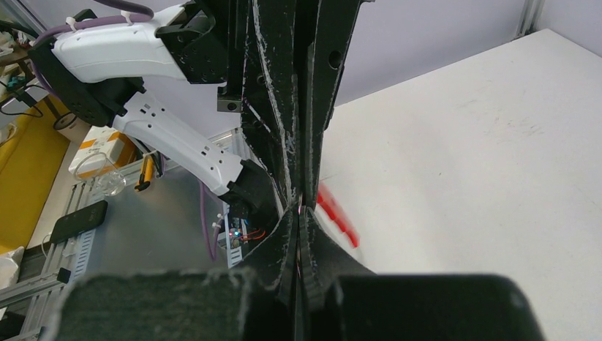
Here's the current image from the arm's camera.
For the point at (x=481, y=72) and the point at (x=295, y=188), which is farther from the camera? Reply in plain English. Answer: That would be the point at (x=481, y=72).
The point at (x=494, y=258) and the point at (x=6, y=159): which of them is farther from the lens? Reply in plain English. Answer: The point at (x=6, y=159) is the farther one.
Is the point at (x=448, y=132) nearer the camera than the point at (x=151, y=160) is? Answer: yes
